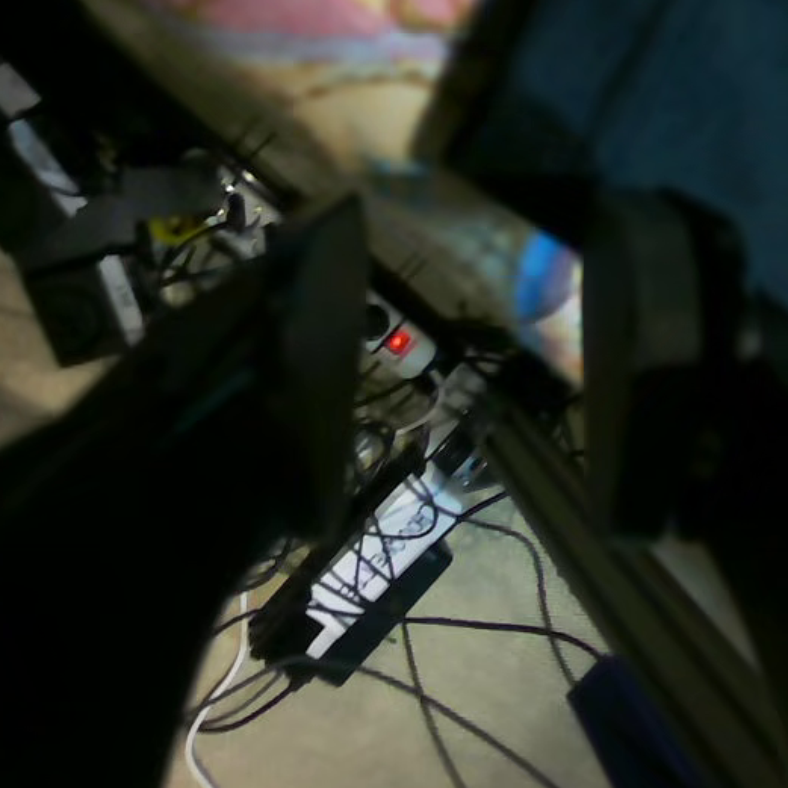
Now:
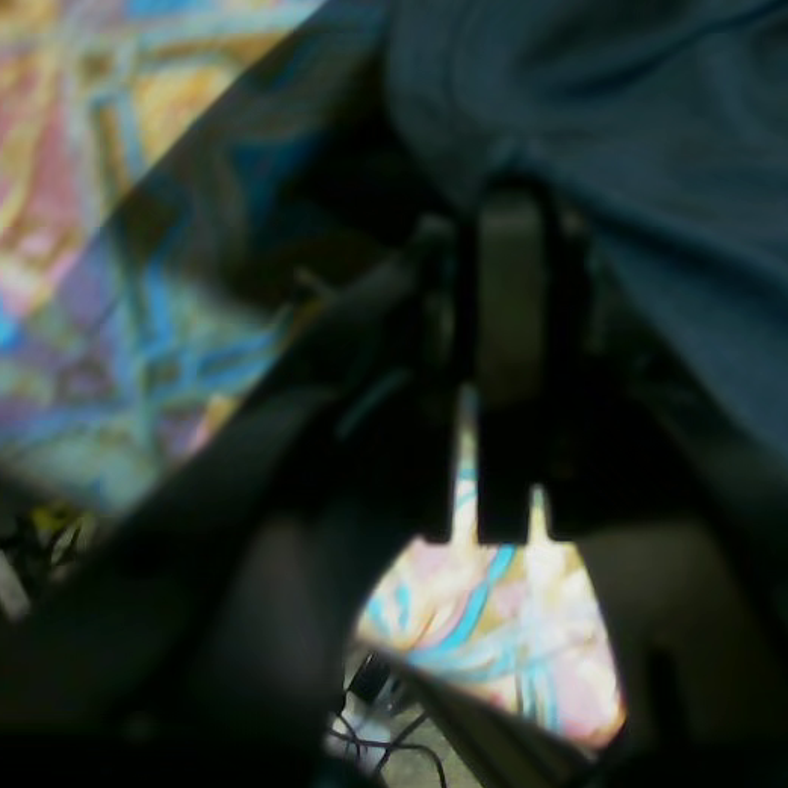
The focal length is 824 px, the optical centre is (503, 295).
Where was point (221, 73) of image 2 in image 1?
out of view
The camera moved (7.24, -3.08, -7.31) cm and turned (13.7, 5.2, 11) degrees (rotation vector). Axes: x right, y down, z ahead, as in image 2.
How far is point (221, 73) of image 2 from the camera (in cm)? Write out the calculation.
In image 1: out of view, so can't triangulate
Depth by eye ~ 20.4 cm
